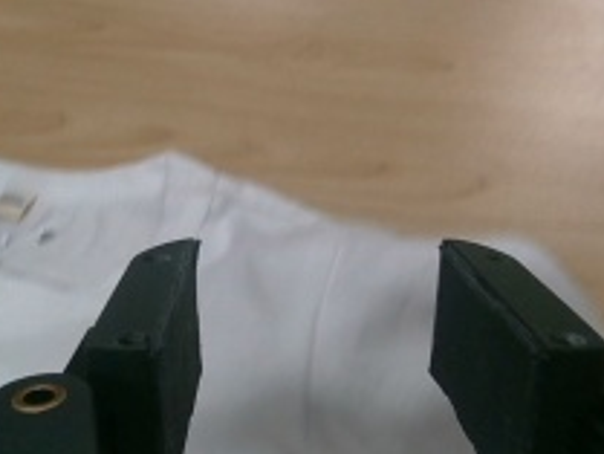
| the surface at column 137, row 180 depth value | 220 millimeters |
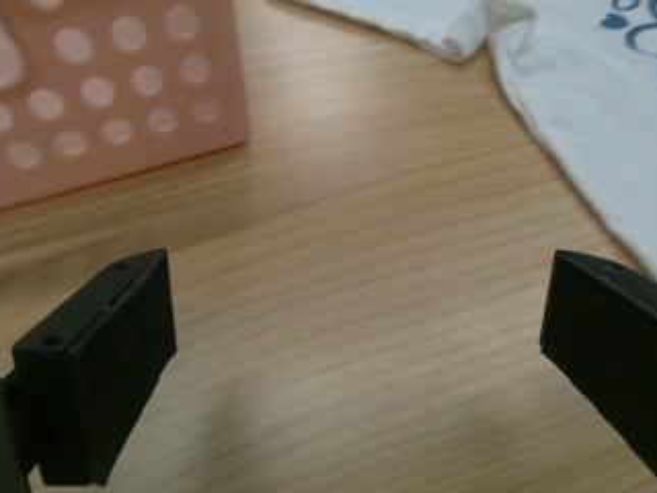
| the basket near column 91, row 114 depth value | 138 millimeters |
